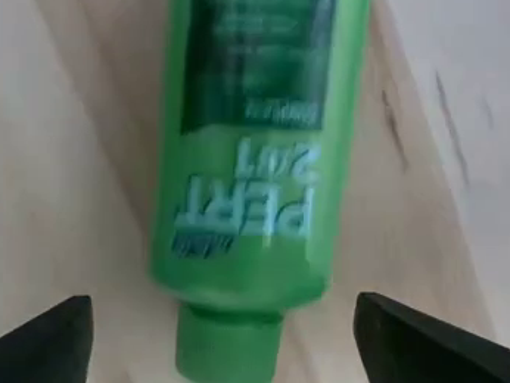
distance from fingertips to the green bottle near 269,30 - 6.1 cm
